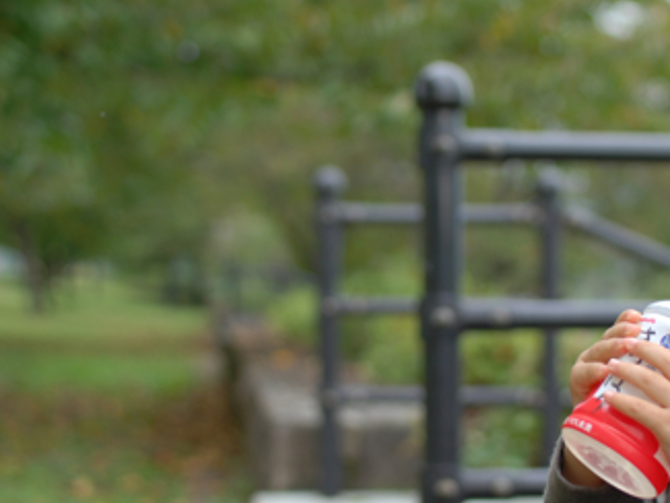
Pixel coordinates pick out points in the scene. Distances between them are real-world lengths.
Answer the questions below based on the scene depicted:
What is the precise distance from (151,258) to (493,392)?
125 feet

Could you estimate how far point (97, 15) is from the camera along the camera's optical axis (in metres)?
6.90

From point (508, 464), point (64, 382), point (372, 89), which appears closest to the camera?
point (508, 464)

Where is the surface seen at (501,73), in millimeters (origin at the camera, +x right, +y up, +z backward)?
(1199, 1274, -7992)

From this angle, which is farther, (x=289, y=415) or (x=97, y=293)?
(x=97, y=293)

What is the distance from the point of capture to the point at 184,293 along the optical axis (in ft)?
135

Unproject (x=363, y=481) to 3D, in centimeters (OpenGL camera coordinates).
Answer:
(13, -106, -504)

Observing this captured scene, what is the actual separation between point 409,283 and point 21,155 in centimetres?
301

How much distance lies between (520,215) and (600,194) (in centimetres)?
1434

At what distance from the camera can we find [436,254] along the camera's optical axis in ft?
8.62

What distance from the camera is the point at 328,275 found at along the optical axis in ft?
17.4

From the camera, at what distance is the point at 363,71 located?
8078 millimetres

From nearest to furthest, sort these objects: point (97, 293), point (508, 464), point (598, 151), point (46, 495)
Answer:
1. point (598, 151)
2. point (508, 464)
3. point (46, 495)
4. point (97, 293)

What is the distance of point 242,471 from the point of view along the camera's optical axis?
306 inches

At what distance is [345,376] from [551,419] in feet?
9.02

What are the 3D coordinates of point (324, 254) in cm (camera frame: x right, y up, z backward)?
(-5, -2, -532)

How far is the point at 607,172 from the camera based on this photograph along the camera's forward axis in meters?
18.6

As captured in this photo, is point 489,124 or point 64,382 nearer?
point 489,124

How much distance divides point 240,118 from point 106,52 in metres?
1.15

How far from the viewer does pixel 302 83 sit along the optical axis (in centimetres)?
826

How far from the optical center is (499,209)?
526 cm

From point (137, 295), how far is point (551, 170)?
43.7 m

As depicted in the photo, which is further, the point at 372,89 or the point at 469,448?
the point at 372,89
